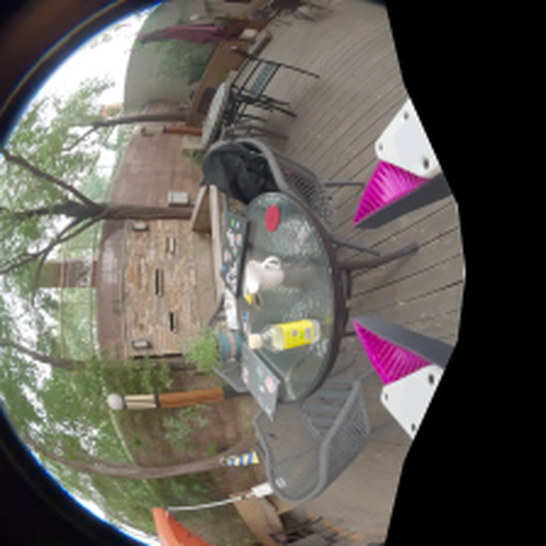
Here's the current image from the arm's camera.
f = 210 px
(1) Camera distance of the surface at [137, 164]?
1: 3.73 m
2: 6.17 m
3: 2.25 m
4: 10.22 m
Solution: 1
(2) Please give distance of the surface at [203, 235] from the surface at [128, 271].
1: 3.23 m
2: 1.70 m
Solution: 2
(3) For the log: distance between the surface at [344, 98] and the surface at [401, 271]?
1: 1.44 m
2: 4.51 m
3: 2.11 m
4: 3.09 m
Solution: 1
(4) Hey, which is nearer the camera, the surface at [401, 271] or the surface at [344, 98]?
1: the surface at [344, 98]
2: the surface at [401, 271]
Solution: 2
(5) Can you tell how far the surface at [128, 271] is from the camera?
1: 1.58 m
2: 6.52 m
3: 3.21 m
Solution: 3
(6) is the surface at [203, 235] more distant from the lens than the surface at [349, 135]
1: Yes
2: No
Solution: 1
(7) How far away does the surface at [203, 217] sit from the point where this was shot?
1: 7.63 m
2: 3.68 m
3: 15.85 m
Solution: 2
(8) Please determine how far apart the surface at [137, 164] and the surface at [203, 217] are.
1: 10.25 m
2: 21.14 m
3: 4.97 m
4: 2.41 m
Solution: 4
